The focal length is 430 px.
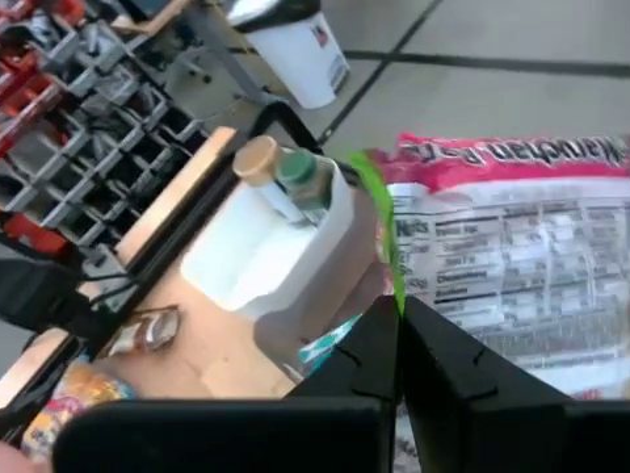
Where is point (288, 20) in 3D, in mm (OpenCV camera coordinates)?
(-119, -991, 1964)

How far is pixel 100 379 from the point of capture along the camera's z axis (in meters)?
0.563

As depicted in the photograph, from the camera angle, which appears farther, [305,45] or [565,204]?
[305,45]

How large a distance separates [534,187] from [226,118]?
9.291ft

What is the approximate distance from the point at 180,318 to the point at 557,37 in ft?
6.082

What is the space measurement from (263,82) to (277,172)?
2.468m

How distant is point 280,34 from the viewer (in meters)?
2.003

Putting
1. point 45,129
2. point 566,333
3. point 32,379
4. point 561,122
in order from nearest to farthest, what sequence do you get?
point 566,333, point 32,379, point 561,122, point 45,129

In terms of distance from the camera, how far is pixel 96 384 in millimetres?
556

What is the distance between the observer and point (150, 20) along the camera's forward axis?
6.549 feet

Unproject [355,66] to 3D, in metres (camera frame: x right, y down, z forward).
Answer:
(0.232, -0.969, 2.409)

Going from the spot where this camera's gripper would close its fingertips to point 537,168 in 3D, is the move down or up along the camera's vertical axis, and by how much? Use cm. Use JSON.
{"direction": "up", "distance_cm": 4.1}

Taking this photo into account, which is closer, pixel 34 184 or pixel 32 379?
pixel 32 379

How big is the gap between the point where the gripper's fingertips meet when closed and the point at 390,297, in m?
0.008

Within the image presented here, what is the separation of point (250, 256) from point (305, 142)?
10.91 inches

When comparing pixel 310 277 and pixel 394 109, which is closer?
pixel 310 277

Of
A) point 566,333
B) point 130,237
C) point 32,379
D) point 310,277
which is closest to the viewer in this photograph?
point 566,333

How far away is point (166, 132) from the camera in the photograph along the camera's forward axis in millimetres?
2203

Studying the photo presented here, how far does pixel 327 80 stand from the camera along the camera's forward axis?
2261mm

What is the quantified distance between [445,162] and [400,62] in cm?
227.8

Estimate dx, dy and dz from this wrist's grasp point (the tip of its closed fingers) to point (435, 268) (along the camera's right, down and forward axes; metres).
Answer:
(0.014, -0.010, 0.013)

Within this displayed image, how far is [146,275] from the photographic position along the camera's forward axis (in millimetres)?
675

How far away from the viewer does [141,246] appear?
74.5 centimetres

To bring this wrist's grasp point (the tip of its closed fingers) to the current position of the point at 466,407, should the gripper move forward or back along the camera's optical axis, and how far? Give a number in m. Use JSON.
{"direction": "back", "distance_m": 0.052}

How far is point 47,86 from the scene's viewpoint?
1911mm

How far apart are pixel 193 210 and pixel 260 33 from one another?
5.176 feet

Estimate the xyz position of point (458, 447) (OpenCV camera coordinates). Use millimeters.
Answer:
(21, 31, 60)
